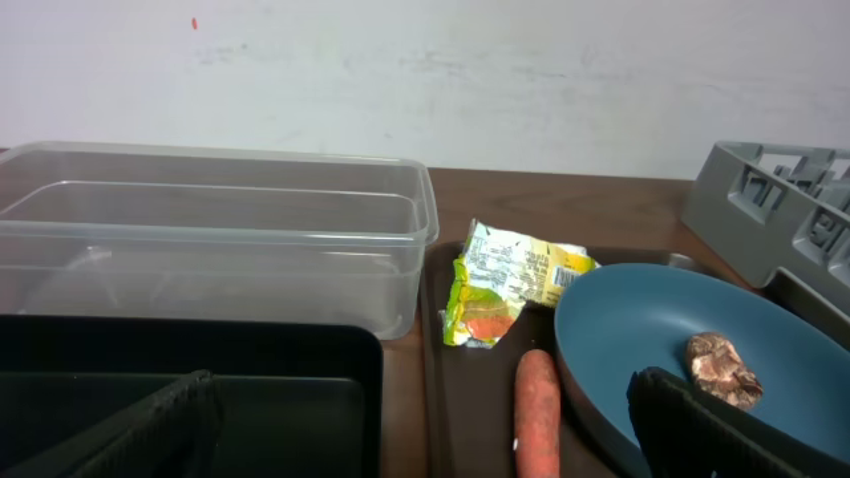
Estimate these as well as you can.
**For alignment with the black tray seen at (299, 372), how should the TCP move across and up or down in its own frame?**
left by 0.086 m, then down by 0.134 m

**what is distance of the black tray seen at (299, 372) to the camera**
0.288 m

